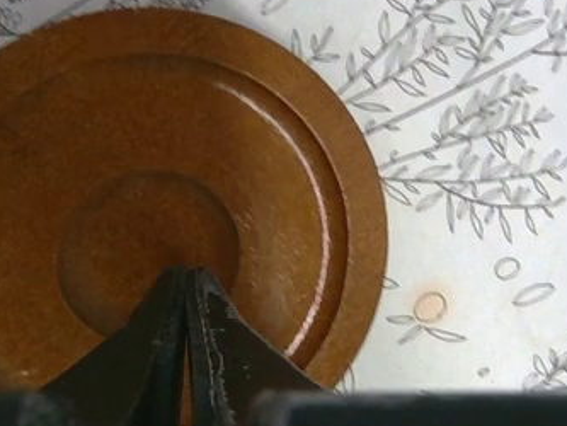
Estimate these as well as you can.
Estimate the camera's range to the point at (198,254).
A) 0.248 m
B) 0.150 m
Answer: B
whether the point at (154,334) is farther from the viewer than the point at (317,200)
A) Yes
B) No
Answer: B
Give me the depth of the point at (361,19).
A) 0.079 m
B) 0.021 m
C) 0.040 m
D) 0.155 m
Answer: D
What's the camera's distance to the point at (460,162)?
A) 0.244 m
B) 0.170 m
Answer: B
